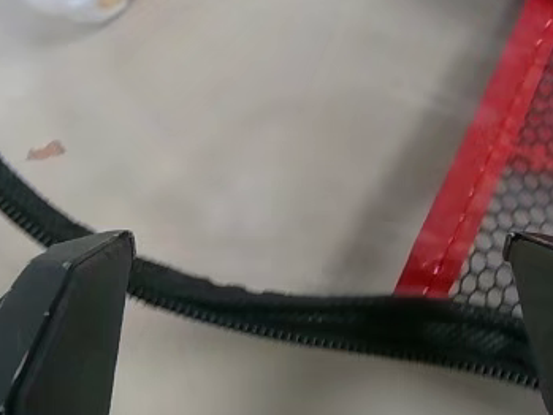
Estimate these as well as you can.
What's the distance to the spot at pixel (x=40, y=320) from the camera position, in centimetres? 6.8
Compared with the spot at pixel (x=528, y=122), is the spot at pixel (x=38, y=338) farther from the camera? No
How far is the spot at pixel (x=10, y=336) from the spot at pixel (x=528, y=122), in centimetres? 12.9
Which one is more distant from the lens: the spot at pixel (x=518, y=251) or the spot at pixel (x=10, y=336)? spot at pixel (x=518, y=251)
